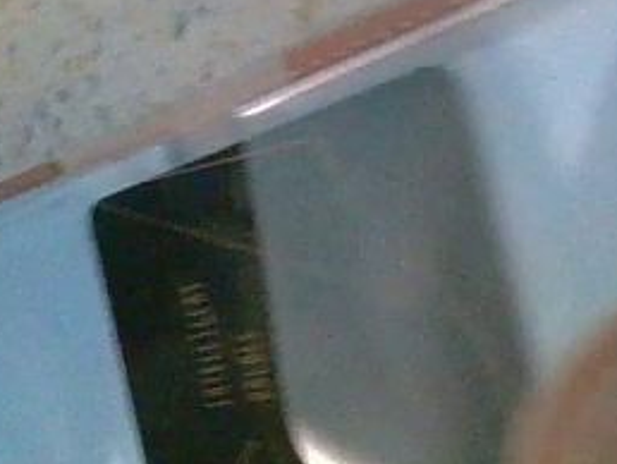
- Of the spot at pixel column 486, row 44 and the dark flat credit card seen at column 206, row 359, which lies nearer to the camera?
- The spot at pixel column 486, row 44
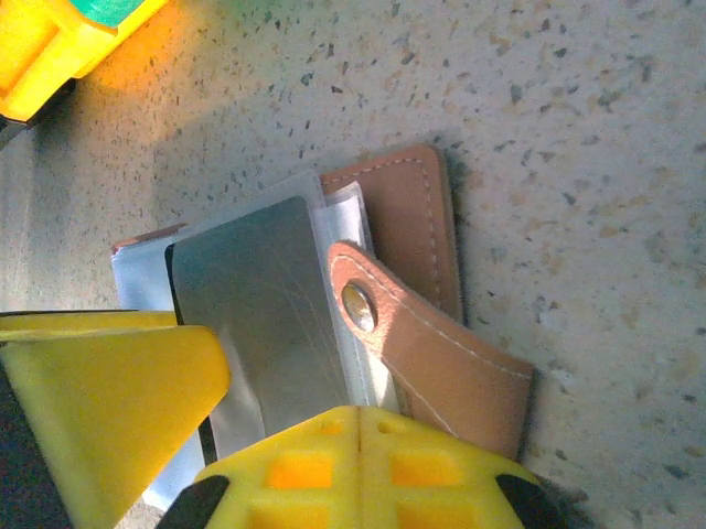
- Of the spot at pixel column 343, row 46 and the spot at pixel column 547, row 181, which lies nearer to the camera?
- The spot at pixel column 547, row 181
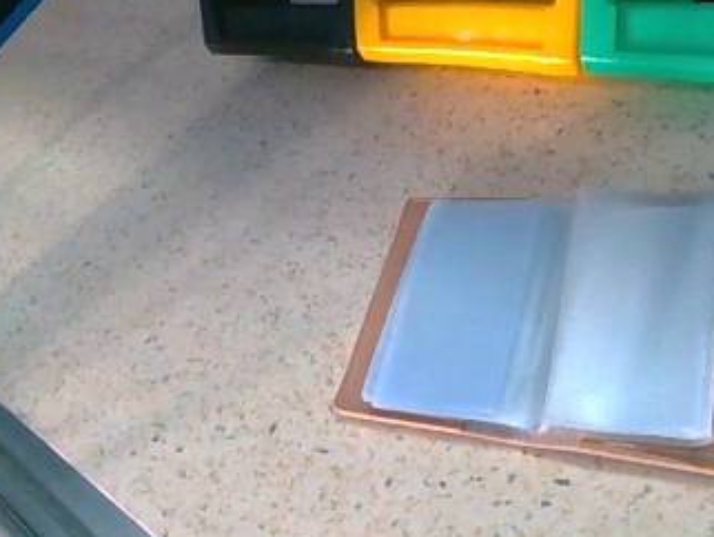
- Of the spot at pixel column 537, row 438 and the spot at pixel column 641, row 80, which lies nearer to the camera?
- The spot at pixel column 537, row 438
